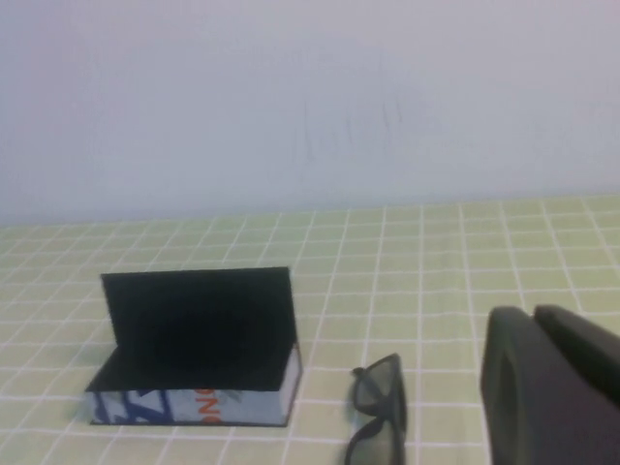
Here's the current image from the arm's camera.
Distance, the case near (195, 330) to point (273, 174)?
14.8 in
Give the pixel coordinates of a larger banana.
This image doesn't seem to have a larger banana in it.
